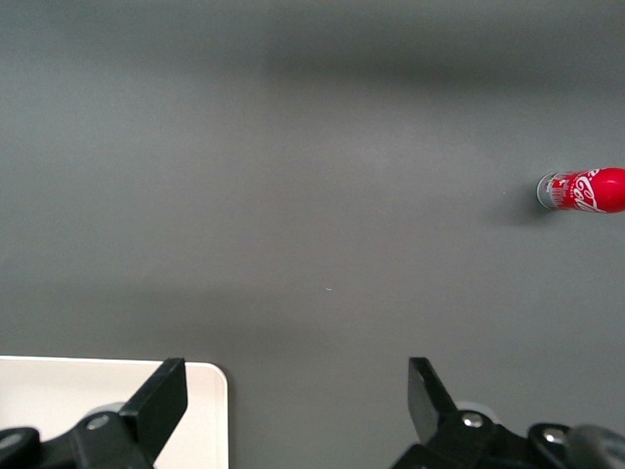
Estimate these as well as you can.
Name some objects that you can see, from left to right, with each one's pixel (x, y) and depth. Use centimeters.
1. white tray: [48, 395]; 56.8 cm
2. red coca-cola bottle: [600, 190]; 40.5 cm

